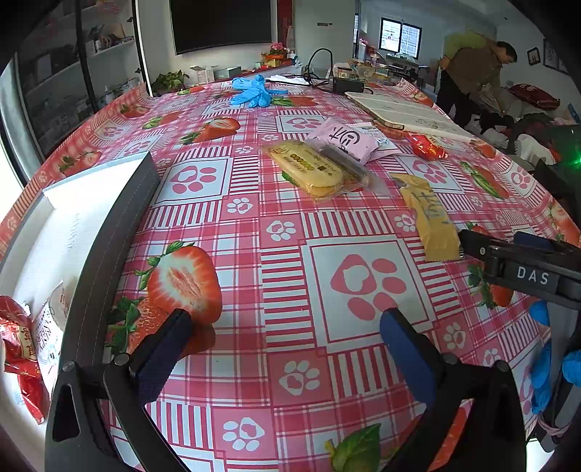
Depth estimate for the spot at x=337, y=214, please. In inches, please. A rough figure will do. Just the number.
6
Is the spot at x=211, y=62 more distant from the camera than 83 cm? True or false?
true
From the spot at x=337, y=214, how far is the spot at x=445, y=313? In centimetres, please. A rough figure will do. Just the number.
10
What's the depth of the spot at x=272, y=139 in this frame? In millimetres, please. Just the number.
236
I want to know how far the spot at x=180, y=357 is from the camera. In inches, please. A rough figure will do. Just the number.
4
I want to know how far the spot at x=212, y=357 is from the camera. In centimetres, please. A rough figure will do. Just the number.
10
